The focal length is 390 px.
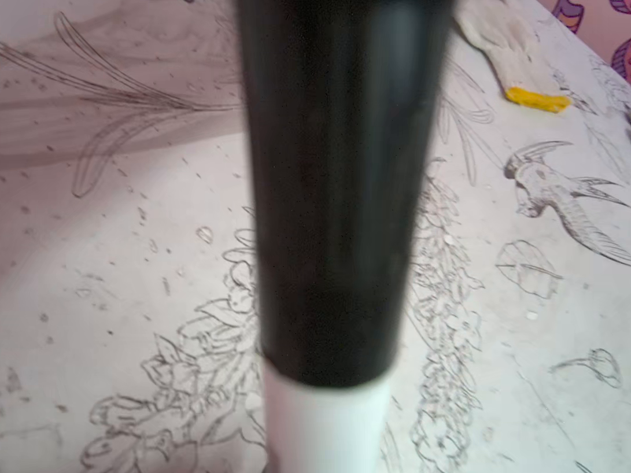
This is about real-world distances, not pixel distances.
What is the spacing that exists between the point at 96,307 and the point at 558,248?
0.797 feet

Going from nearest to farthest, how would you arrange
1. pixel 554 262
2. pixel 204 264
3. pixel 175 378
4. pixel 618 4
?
pixel 175 378
pixel 204 264
pixel 554 262
pixel 618 4

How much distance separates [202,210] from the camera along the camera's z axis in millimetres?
147

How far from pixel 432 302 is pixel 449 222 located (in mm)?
49

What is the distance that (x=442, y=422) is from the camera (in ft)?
0.48

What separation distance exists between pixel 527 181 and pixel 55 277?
0.860 ft

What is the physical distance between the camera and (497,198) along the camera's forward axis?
0.23 metres

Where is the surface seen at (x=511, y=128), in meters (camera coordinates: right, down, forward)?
(0.140, -0.072, 0.284)

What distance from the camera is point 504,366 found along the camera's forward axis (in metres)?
0.17

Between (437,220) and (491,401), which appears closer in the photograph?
(491,401)

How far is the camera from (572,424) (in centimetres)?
17.3

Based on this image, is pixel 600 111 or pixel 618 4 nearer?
pixel 600 111

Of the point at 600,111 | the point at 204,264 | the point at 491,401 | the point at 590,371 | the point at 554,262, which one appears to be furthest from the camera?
the point at 600,111

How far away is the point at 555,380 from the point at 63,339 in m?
0.20

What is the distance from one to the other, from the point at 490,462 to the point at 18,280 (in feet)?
0.56

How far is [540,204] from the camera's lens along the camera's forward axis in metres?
0.25

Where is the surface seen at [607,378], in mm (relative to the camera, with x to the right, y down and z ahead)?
(150, 68, 198)

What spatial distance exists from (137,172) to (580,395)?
217 millimetres

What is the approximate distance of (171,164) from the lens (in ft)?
0.50

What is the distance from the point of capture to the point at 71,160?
13.6 cm

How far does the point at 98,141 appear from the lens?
143 millimetres

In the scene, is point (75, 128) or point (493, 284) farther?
point (493, 284)

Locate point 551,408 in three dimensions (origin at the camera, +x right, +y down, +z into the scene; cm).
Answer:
(10.6, 7.3, 17.2)
